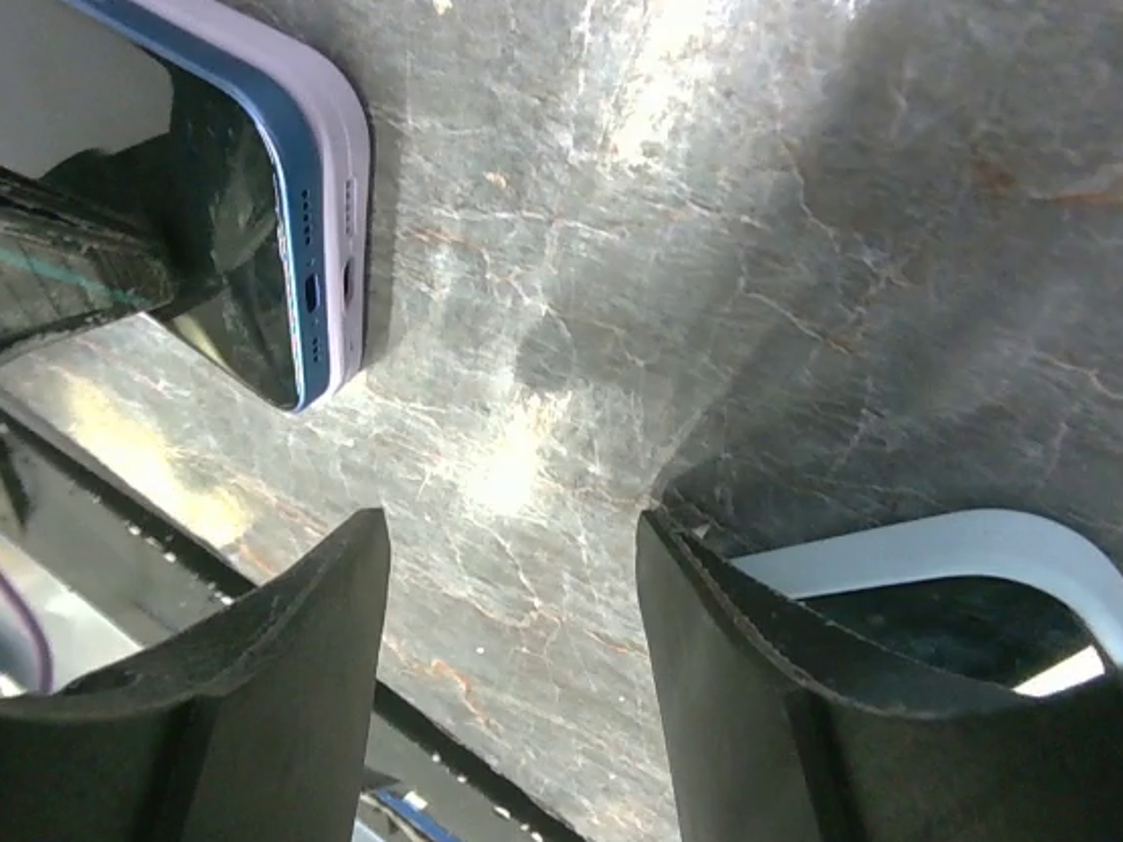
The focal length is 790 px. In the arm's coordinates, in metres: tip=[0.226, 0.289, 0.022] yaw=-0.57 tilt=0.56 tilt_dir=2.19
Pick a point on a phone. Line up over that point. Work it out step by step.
Phone: pixel (41, 51)
Going straight down, the gripper lands at: (554, 479)
Error right in the picture ≈ -0.097 m
Error up in the picture ≈ 0.073 m
Picture right, in the arm's axes = (cos(yaw), sin(yaw)) = (cos(-0.57), sin(-0.57)) = (0.842, -0.540)
Picture up, in the arm's axes = (-sin(yaw), cos(yaw)) = (0.540, 0.842)
Move = error right × picture right + error up × picture up = -0.097 × (0.842, -0.540) + 0.073 × (0.540, 0.842) = (-0.042, 0.114) m
New position = tip + move = (0.226, 0.289) + (-0.042, 0.114) = (0.184, 0.403) m
Length of the move = √((-0.042)² + 0.114²) = 0.121 m
Lined up before moving (within 0.02 m)? 0.121 ≥ 0.02, so no
